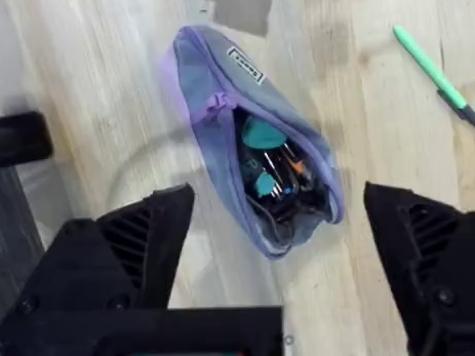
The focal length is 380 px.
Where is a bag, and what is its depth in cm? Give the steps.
Position in the image: (252, 131)
Edges: (186, 27), (311, 233)
Span in pixels = √((311 − 186)² + (233 − 27)²) = 241 px
Physical span ≈ 21.2 cm
Depth = focal length × physical span ÷ span in pixels = 380 × 21.2 ÷ 241 = 33.4 cm
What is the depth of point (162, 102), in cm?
37.3
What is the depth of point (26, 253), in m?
1.247
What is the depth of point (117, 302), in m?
0.107
